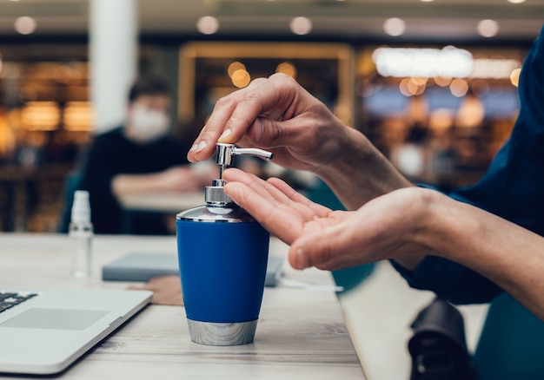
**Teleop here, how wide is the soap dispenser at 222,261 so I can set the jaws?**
0.074 m

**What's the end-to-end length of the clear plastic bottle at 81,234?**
0.107 m

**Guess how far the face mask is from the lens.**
3.201 m

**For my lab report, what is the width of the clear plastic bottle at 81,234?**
0.029 m

